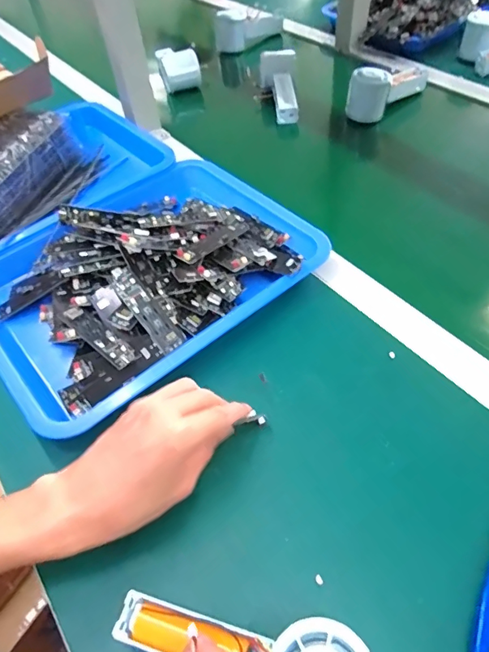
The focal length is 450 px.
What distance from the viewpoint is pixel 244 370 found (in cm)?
40.6

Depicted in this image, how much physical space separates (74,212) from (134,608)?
383 millimetres

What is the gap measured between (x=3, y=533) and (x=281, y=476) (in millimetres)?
197

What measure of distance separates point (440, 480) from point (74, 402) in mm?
303

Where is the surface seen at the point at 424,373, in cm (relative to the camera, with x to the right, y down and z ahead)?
(16.0, 4.2, 39.9)

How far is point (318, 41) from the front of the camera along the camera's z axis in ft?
3.084

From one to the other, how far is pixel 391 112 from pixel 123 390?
24.71 inches

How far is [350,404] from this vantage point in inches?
15.42

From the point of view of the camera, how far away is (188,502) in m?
0.350

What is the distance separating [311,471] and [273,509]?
0.136 feet

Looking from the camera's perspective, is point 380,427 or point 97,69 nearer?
point 380,427

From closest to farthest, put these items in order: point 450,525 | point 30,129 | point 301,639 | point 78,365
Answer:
1. point 301,639
2. point 450,525
3. point 78,365
4. point 30,129

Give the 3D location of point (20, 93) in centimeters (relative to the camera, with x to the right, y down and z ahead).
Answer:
(-28.6, -29.7, 57.4)

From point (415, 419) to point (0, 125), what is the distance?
62.2cm

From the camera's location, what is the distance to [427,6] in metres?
0.784

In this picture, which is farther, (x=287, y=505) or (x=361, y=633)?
(x=287, y=505)

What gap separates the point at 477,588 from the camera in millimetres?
289

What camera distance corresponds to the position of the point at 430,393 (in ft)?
1.264

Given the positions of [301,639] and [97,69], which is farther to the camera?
[97,69]

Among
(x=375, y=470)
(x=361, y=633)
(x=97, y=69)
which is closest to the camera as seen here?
(x=361, y=633)

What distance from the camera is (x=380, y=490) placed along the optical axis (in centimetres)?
34.5

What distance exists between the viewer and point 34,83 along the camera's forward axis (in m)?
0.576

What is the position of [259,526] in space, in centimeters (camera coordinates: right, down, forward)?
(1.1, 15.3, 34.3)
